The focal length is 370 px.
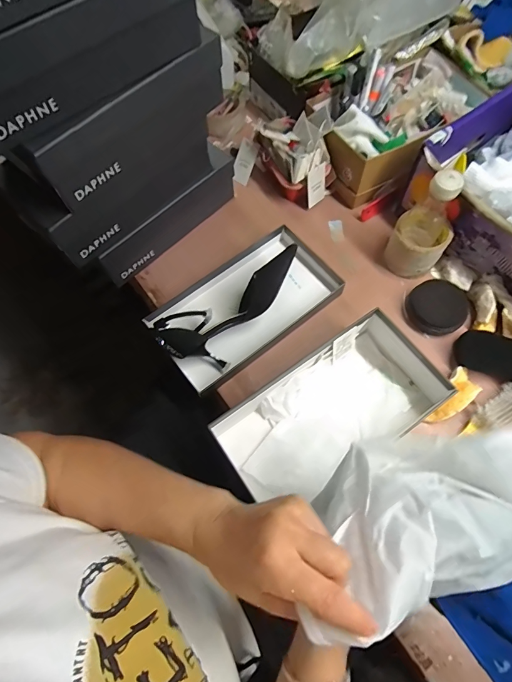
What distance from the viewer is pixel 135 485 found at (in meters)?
0.32

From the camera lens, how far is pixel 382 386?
0.57 meters

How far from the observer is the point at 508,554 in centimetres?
33.0

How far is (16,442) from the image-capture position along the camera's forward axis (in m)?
0.33

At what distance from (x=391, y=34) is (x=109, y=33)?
51.7 cm

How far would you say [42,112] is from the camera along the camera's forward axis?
0.41 m

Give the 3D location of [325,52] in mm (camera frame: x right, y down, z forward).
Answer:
(130, -542, 697)

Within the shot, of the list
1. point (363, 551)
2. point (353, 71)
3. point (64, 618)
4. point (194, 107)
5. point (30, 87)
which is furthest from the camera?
point (353, 71)

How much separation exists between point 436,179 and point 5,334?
1.44m

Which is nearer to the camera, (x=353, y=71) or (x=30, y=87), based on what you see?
(x=30, y=87)

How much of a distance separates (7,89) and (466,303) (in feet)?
2.15

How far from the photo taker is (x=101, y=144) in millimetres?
464

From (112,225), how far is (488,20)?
84.7 cm

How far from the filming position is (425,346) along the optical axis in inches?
24.02

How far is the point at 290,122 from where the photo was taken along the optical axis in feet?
2.45

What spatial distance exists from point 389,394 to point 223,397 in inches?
10.20

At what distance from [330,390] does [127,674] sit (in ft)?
1.36

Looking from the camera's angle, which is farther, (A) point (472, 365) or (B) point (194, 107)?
(A) point (472, 365)

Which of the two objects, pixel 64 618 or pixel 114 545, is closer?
pixel 64 618

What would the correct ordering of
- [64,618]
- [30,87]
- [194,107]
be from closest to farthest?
1. [64,618]
2. [30,87]
3. [194,107]

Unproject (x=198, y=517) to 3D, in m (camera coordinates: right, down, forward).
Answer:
(-0.045, 0.138, 0.290)

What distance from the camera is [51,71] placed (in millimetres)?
370

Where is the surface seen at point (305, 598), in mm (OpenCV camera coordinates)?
(29, 151, 218)
